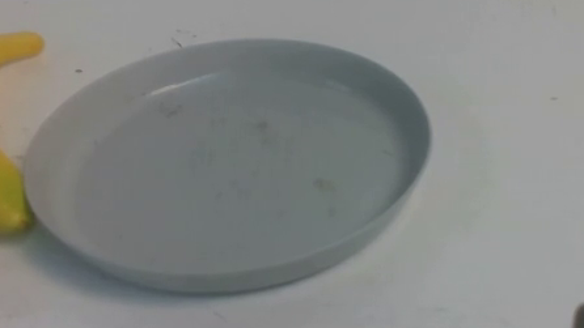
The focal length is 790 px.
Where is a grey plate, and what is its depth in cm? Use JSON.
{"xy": [228, 166], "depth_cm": 39.7}
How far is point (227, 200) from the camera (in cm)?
37.6
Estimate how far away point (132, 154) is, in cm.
40.5
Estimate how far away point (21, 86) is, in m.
0.47
